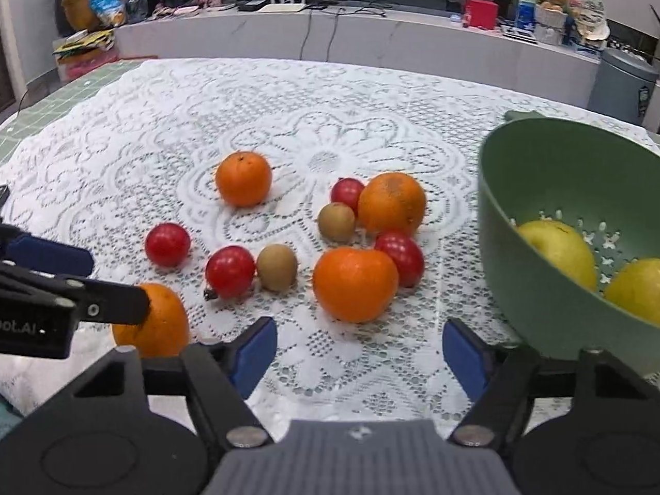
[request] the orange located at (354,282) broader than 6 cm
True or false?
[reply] false
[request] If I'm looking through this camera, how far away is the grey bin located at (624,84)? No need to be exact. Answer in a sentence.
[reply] The grey bin located at (624,84) lies at roughly 111 cm from the camera.
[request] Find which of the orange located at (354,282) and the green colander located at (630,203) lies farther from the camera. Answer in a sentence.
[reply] Checking the orange located at (354,282) against the green colander located at (630,203), the farther from the camera turns out to be the green colander.
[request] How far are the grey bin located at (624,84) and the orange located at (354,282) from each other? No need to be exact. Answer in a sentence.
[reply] The 3D distance between the grey bin located at (624,84) and the orange located at (354,282) comes to 145 cm.
